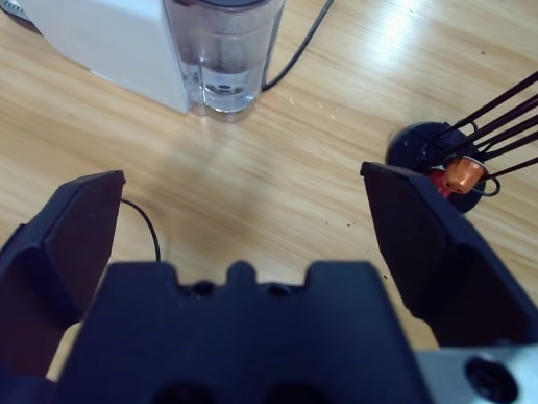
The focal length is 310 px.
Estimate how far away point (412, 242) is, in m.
0.091
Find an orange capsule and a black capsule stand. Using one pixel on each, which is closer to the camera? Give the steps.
Orange capsule: pixel (464, 173), depth ≈ 27.5 cm
Black capsule stand: pixel (424, 147), depth ≈ 34.4 cm
Compare the depths: 27.5 < 34.4
Closer: orange capsule
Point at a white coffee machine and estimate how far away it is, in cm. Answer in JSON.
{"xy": [167, 7], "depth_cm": 20.8}
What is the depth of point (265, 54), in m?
0.268
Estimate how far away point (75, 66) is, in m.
0.362
